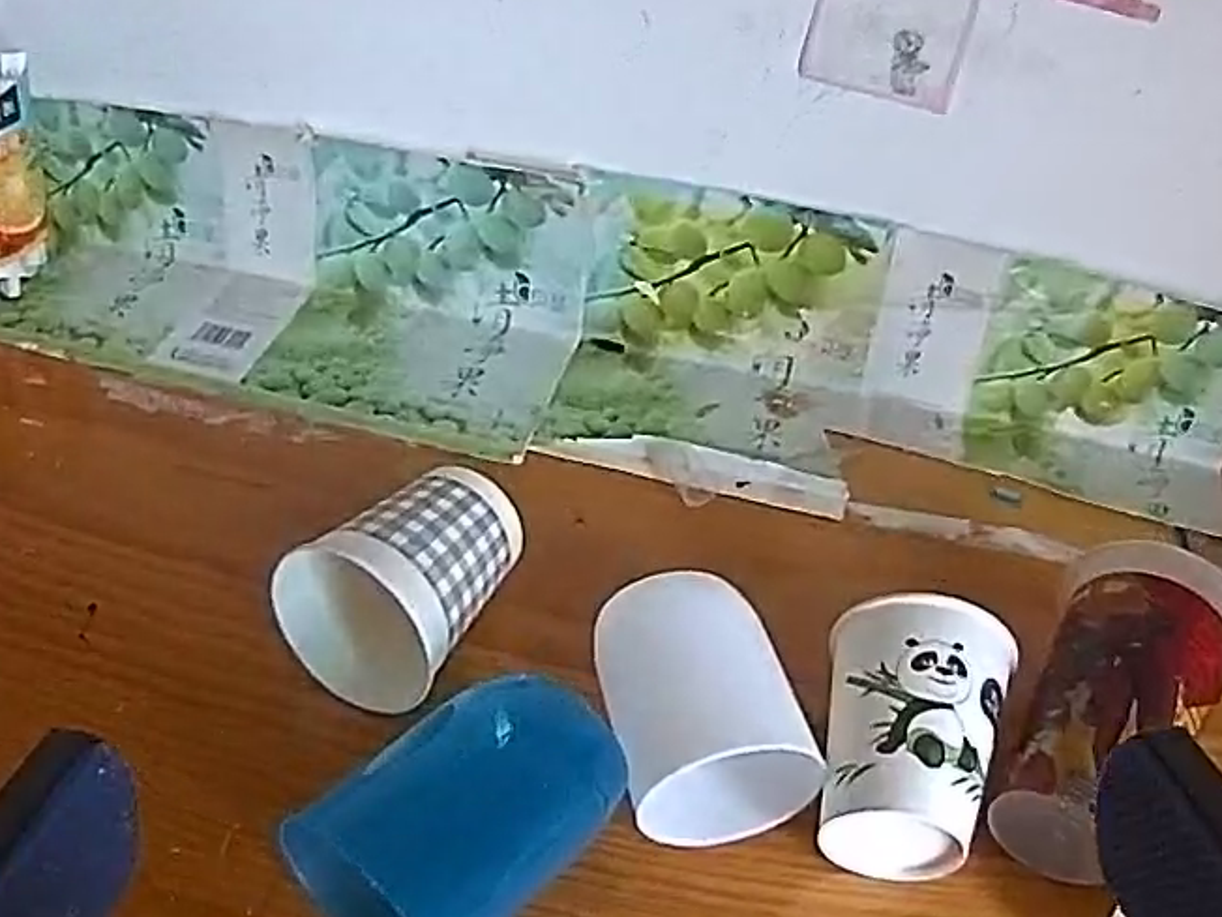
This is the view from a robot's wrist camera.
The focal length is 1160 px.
**To get the blue plastic cup near (454, 854) over to the panda cup near (908, 732), would it have to go right or left in the image?
A. left
B. right**
B.

**Is the plain white cup near (703, 709) narrow enough for a parallel gripper with a 0.1 metres stroke?
A. No
B. Yes**
B.

**Given that the panda cup near (908, 732) won't move, must the red printed cup near (1119, 709) go left or right to reach it?
A. left
B. right**
A.

**Horizontal direction for moving the plain white cup near (703, 709) to the red printed cup near (1119, 709)? (left/right)
A. right
B. left**
A.

**Up or down in the image: which way must the plain white cup near (703, 709) move to reach the blue plastic cup near (454, 854)?
A. up
B. down**
B.

